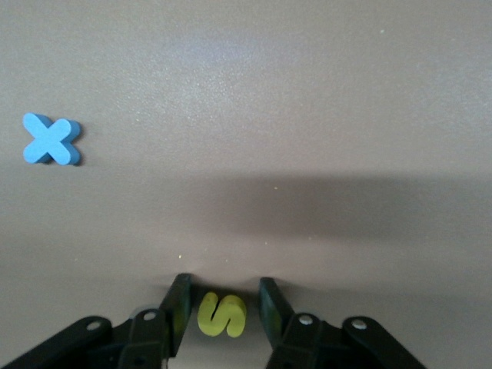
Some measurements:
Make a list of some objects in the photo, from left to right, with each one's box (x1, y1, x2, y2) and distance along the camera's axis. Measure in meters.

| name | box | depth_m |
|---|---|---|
| blue letter X | [23, 113, 81, 165] | 0.142 |
| yellow letter S | [198, 292, 247, 337] | 0.146 |

